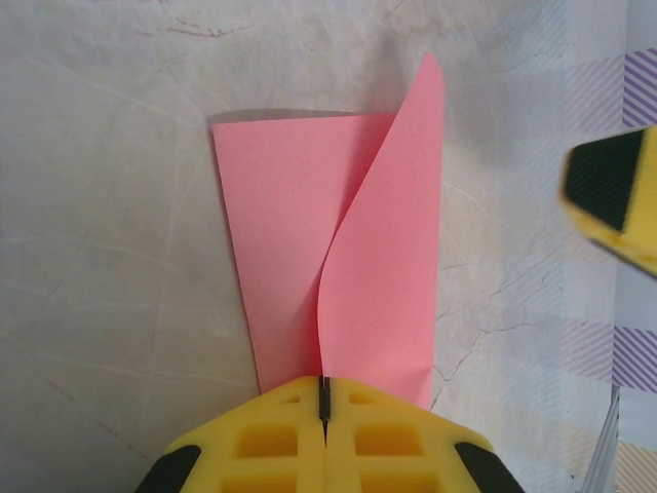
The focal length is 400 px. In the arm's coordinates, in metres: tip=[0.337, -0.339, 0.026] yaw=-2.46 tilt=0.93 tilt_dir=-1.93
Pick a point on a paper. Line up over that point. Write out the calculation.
Paper: pixel (298, 177)
Going straight down, the gripper lands at: (307, 394)
Error right in the picture ≈ -0.006 m
Error up in the picture ≈ 0.051 m
Picture right, in the arm's axes = (cos(yaw), sin(yaw)) = (cos(-2.46), sin(-2.46)) = (-0.777, -0.630)
Picture up, in the arm's axes = (-sin(yaw), cos(yaw)) = (0.630, -0.777)
Move = error right * picture right + error up * picture up = -0.006 * (-0.777, -0.630) + 0.051 * (0.630, -0.777) = (0.037, -0.036) m
New position = tip + move = (0.337, -0.339) + (0.037, -0.036) = (0.374, -0.375) m
Length of the move = sqrt(0.037^2 + (-0.036)^2) = 0.052 m
Lined up already (within 0.02 m)? 0.052 >= 0.02, so no
